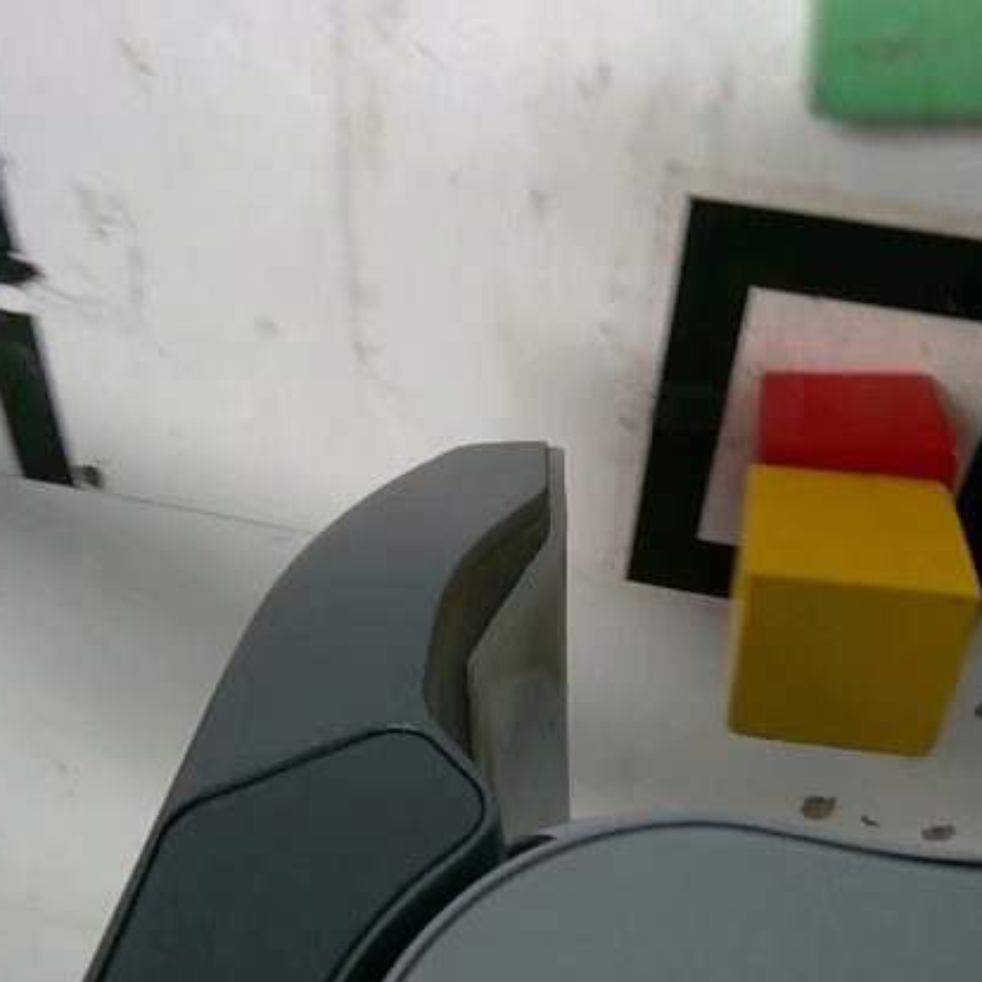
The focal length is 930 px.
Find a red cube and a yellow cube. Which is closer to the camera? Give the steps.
Red cube: at (859, 430), depth ≈ 19.6 cm
Yellow cube: at (850, 606), depth ≈ 16.2 cm
Comparison: 16.2 < 19.6
Answer: yellow cube
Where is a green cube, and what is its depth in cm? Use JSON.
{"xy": [942, 55], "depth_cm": 14.9}
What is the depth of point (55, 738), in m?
0.36
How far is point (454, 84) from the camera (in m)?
0.20
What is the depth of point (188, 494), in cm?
27.8
